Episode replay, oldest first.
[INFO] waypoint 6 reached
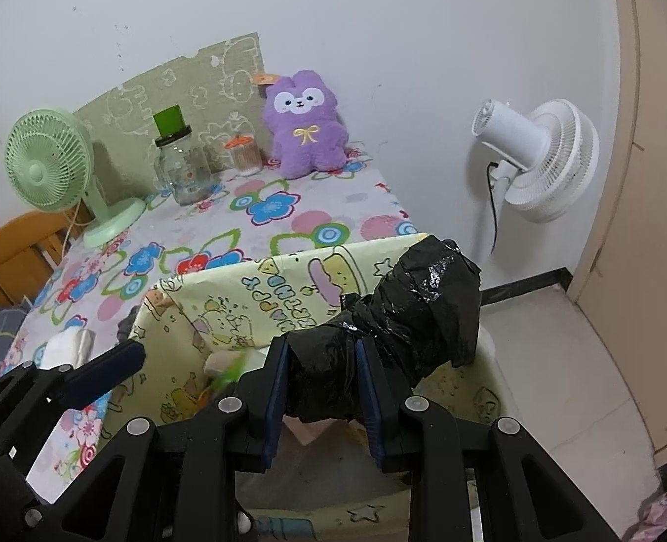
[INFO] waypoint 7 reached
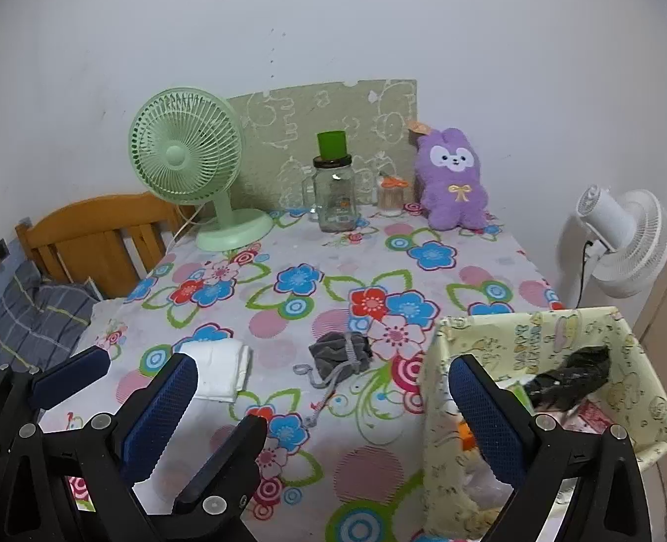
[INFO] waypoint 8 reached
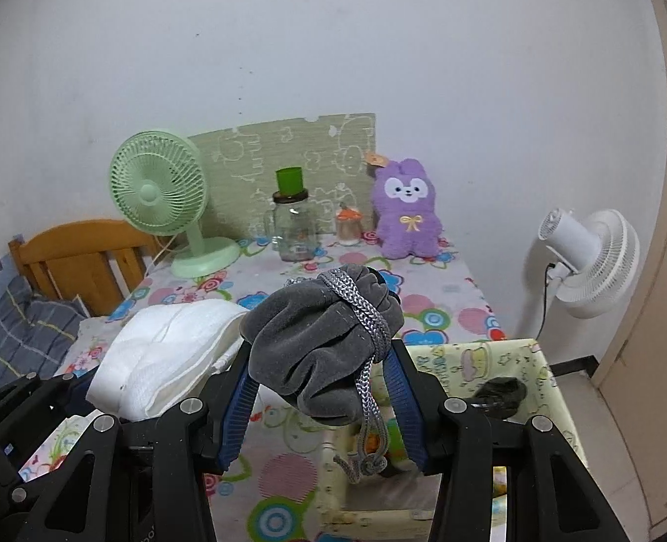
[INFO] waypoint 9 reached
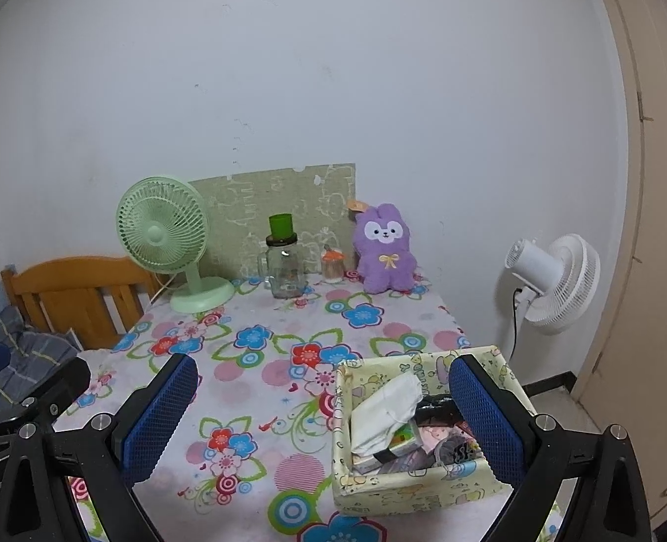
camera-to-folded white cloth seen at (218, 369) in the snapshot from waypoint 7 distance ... 29.5 centimeters
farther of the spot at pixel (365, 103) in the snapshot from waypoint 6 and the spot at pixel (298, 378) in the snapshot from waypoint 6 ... the spot at pixel (365, 103) in the snapshot from waypoint 6
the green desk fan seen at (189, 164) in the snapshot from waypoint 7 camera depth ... 43.3 centimeters
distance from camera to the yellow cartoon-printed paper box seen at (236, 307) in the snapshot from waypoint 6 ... 20.0 centimeters
